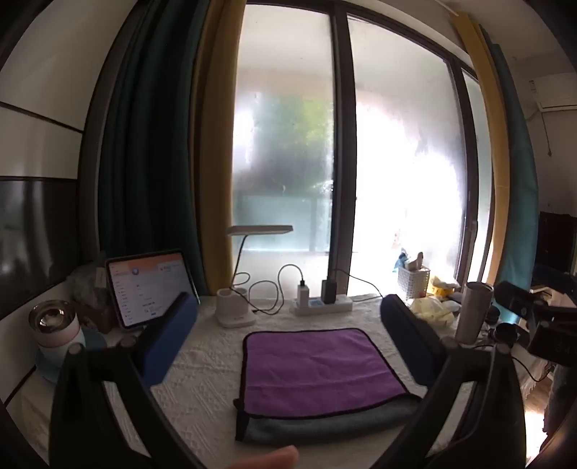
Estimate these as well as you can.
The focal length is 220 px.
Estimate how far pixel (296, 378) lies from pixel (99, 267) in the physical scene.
Approximately 53.2 cm.

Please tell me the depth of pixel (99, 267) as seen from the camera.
Approximately 40.6 cm.

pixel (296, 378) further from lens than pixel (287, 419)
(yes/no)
Yes.

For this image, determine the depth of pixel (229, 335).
Approximately 49.1 cm.

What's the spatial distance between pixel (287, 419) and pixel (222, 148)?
Approximately 63.7 cm.

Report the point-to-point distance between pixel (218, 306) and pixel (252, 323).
Approximately 10.5 cm.

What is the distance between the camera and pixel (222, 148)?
Approximately 56.4 cm.

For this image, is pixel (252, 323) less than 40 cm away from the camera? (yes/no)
No.

